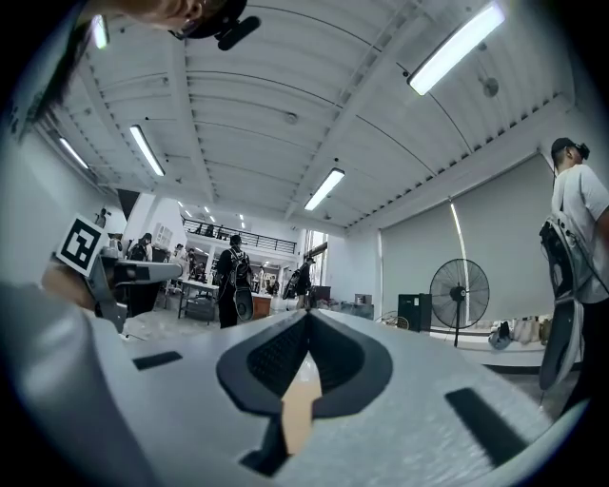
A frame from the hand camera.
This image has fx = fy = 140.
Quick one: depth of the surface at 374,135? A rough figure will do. 147cm
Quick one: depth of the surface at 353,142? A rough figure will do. 162cm
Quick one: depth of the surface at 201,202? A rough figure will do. 297cm
